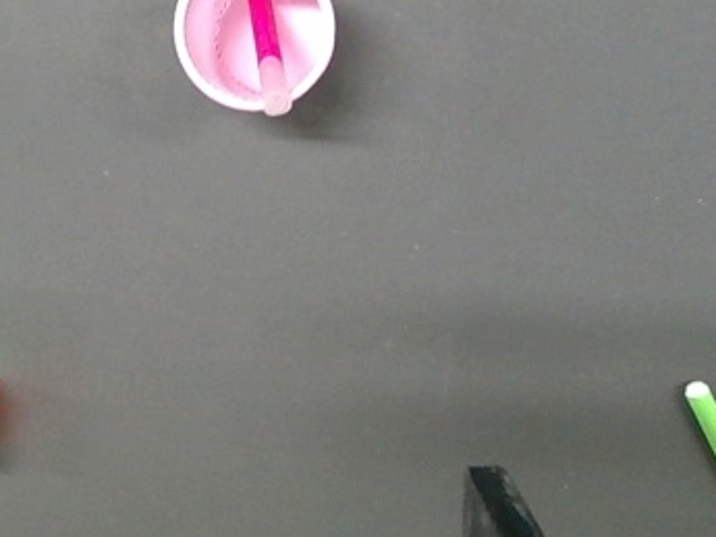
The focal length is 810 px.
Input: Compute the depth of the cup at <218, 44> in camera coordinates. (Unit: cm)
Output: roughly 51.7 centimeters
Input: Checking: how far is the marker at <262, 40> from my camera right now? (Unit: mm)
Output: roughly 460 millimeters
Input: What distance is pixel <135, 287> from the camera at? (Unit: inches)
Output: roughly 22.4 inches
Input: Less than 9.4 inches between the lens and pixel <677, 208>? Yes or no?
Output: no
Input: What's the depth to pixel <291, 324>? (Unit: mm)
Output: roughly 572 millimeters
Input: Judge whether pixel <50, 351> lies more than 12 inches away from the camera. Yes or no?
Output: yes
